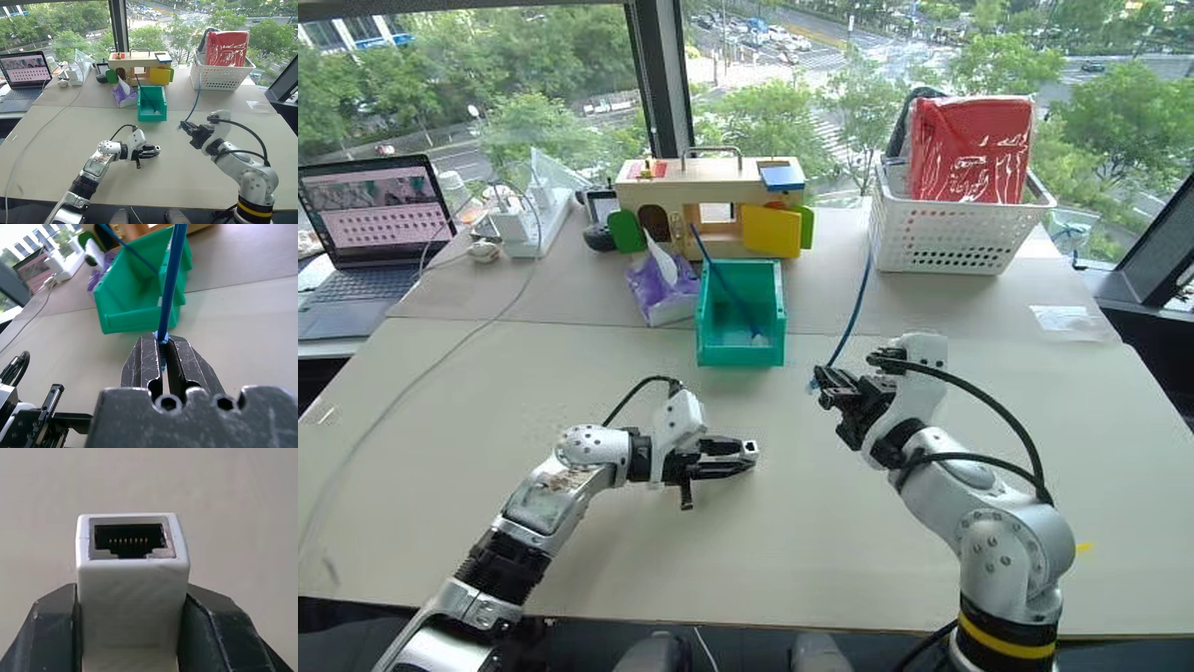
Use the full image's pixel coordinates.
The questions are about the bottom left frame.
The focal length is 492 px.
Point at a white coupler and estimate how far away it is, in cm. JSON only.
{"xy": [128, 567], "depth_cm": 8.4}
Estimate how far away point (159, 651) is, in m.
0.096
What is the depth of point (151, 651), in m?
0.096
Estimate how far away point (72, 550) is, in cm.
13.6
